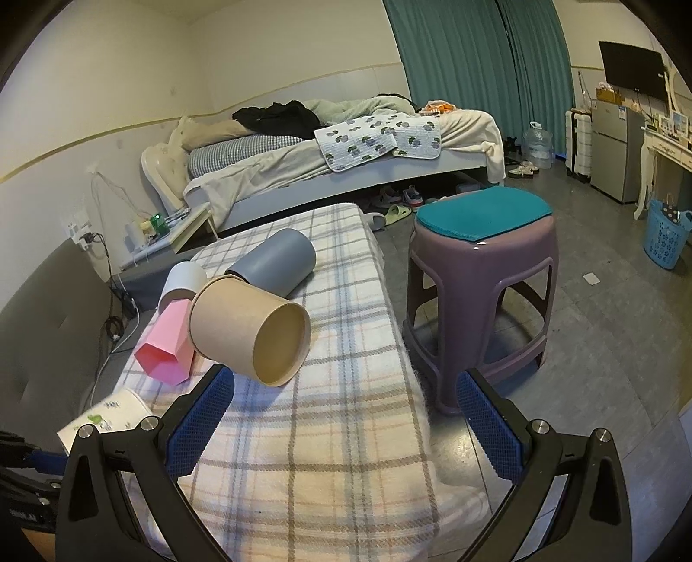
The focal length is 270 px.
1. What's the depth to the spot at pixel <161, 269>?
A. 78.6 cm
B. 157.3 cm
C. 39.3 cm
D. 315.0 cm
A
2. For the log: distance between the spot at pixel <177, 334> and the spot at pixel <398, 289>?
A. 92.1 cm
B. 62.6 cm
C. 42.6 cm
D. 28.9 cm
A
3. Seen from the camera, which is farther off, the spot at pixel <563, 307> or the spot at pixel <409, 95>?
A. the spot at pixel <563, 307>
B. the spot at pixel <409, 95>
B
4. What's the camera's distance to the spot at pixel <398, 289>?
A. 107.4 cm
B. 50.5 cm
A
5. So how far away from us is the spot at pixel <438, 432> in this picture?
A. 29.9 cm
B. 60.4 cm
B
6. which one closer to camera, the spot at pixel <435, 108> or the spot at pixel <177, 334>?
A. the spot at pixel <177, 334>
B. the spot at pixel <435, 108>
A
